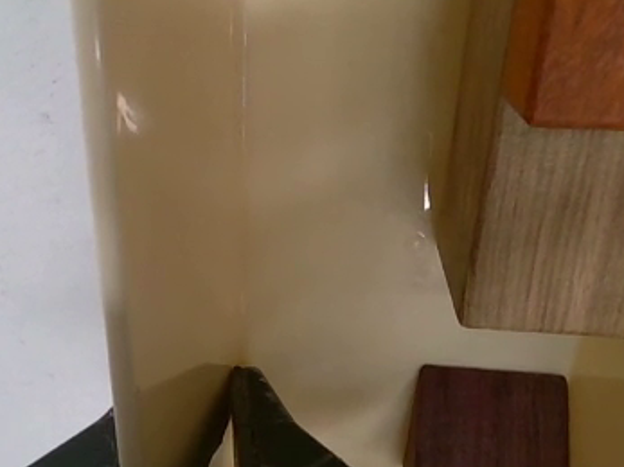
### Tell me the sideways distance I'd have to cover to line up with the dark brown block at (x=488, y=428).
Right 6.0 centimeters

